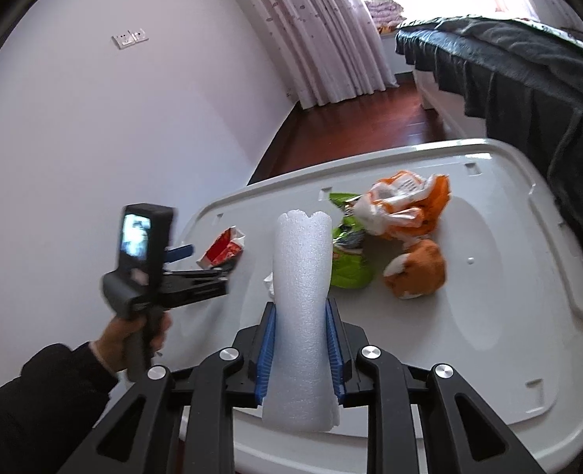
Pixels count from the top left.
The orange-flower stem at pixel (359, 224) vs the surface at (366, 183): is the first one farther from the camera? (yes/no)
Not in the image.
Find a green packet and give the pixel.
(348, 252)
At what distance from the camera does the orange-and-white bag at pixel (401, 209) appear? Give it in cm.
19.8
